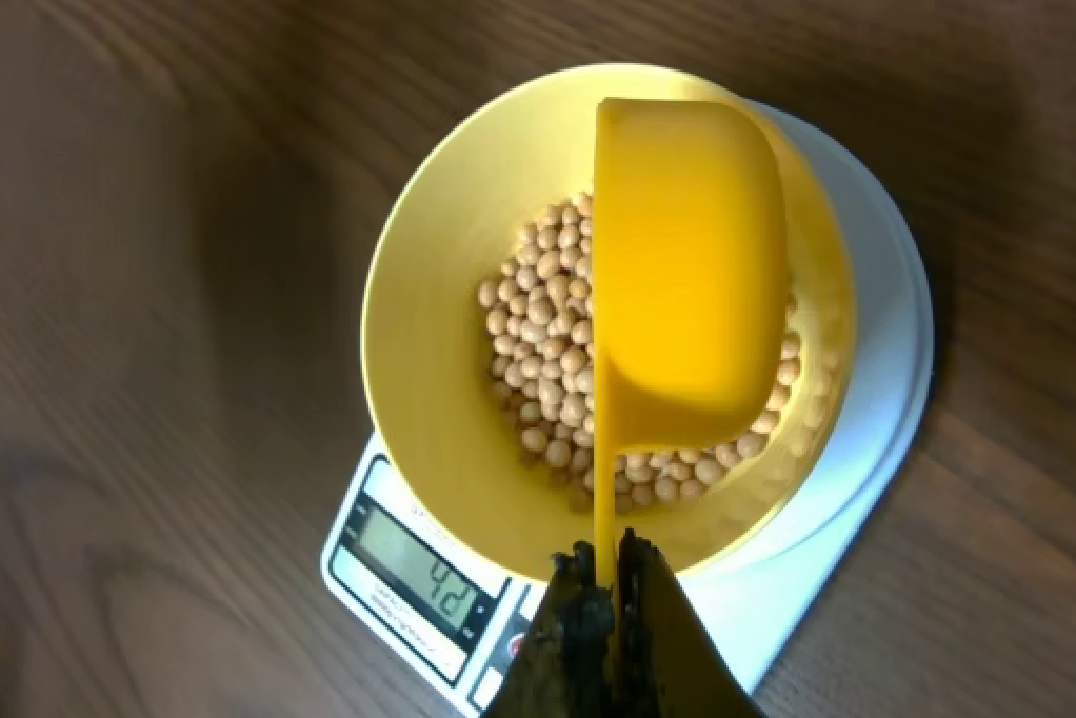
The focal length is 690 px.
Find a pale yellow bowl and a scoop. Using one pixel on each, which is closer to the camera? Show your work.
Pale yellow bowl: pixel (510, 161), depth ~ 17.8 cm
Scoop: pixel (689, 198), depth ~ 9.8 cm
Depths: 9.8 < 17.8
Answer: scoop
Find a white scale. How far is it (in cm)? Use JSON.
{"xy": [436, 601], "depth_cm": 23.8}
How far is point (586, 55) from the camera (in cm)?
25.3
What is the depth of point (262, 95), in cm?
31.2
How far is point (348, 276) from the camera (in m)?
0.286
